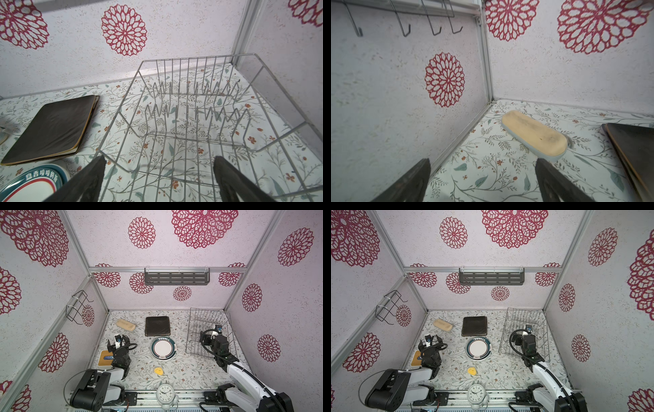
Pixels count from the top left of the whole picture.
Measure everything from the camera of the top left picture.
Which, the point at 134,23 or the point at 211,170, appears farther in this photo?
the point at 134,23

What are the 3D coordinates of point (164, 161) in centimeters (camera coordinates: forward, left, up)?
(26.8, -1.0, -14.0)

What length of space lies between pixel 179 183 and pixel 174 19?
477 millimetres

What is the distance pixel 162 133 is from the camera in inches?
12.47

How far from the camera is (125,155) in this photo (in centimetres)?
29.2

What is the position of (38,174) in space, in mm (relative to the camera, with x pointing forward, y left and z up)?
(267, 288, -168)

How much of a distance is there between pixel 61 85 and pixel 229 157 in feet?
2.47

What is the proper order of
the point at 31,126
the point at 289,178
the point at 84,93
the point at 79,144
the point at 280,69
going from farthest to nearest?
1. the point at 84,93
2. the point at 31,126
3. the point at 280,69
4. the point at 79,144
5. the point at 289,178

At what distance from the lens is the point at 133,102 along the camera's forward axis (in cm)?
41.7

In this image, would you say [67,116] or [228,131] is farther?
[67,116]

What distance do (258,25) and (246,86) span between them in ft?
0.68

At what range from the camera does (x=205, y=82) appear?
434 mm

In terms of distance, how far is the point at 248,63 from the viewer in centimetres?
46.4

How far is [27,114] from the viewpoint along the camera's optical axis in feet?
1.49

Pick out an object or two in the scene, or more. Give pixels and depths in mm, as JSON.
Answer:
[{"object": "dish rack", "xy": [192, 113], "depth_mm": 348}]

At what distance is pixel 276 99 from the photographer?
14.49 inches

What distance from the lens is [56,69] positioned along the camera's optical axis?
515 mm

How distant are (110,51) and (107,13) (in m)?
0.13
